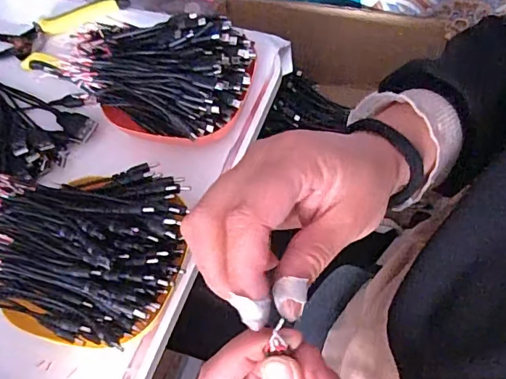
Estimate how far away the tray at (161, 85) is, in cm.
44.8
